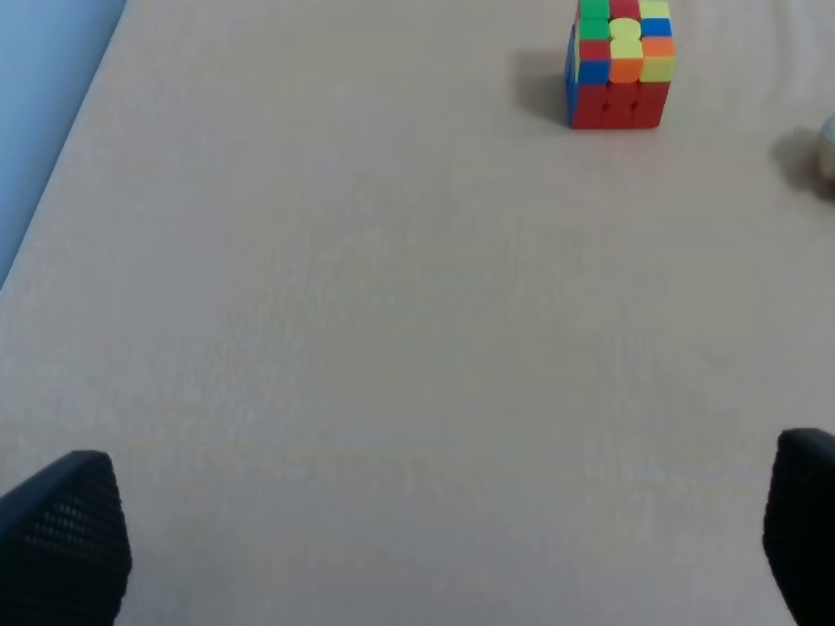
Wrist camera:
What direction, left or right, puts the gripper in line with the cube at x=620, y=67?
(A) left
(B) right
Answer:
(B)
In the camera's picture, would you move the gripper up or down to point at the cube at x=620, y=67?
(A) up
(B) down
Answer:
(A)
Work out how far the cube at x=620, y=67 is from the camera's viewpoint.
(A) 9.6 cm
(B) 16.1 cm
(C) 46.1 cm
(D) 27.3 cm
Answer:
(C)
